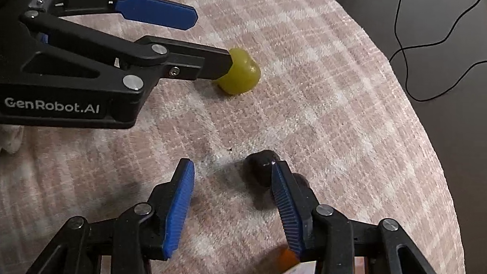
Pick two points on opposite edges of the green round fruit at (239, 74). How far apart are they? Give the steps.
True size ≈ 3.2 cm
Endpoints: (229, 95), (249, 54)
Apparent size = √((249 − 229)² + (95 − 54)²) = 46 px
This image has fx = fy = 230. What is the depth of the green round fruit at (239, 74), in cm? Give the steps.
Depth = focal length × true size ÷ apparent size = 230 × 3.2 ÷ 46 = 16.0 cm
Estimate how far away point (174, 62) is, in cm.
10.0
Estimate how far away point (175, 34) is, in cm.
19.0
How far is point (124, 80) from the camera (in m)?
0.07
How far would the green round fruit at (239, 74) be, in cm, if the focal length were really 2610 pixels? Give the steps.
Depth = focal length × true size ÷ apparent size = 2610 × 3.2 ÷ 46 = 181.6 cm
